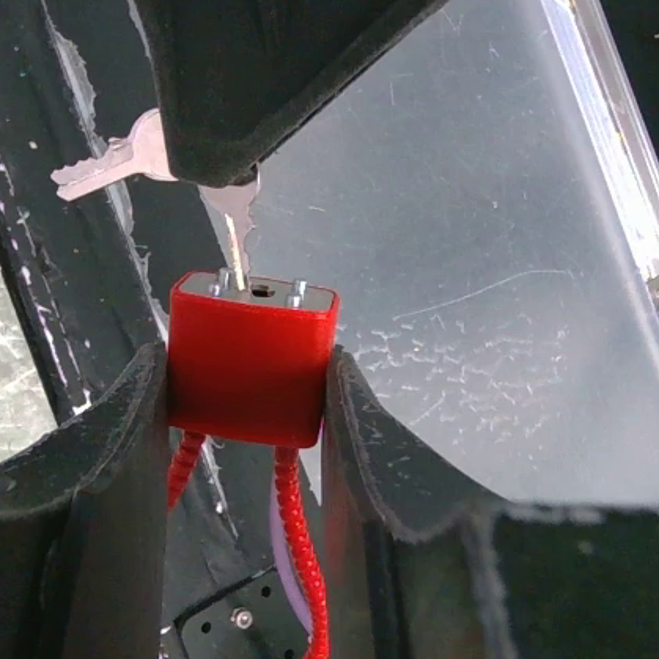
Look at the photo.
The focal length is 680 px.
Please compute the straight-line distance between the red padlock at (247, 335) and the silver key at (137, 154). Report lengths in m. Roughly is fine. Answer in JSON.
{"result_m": 0.04}
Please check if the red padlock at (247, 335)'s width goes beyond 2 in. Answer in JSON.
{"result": false}
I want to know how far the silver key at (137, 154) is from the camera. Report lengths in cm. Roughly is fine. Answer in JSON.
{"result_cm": 14}
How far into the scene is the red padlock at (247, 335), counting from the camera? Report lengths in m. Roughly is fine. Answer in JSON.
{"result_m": 0.13}
